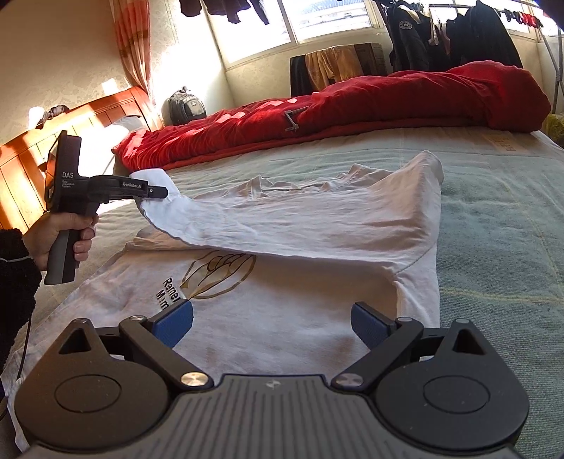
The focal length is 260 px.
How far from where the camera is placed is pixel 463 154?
13.88 inches

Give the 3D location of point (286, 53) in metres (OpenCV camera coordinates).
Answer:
(0.118, -1.772, 1.992)

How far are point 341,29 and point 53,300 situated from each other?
2610 millimetres

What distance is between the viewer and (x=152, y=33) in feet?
4.803

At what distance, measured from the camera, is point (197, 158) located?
2.974 feet

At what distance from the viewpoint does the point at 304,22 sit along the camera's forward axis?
176.1cm

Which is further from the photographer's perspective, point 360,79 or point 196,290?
point 360,79

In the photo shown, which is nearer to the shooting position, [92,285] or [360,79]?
[92,285]

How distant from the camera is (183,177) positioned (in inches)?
29.99

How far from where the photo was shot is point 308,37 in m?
1.847

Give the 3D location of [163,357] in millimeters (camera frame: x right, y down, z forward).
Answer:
(-30, 32, 63)

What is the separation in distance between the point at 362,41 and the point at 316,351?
8.018ft

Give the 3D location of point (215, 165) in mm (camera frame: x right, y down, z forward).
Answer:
(-180, -241, 778)

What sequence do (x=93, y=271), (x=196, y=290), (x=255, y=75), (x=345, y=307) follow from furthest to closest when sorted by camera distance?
(x=255, y=75) → (x=93, y=271) → (x=196, y=290) → (x=345, y=307)

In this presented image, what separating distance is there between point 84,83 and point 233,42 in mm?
1659

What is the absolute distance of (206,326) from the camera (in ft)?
0.638

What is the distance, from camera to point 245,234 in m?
0.285

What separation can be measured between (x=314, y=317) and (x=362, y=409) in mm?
131

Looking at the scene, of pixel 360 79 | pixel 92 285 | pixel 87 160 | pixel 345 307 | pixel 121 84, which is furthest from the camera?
pixel 121 84

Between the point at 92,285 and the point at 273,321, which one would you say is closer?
the point at 273,321

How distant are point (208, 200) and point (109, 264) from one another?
0.212m

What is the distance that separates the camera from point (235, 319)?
7.61 inches

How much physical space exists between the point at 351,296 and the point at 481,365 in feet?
0.427
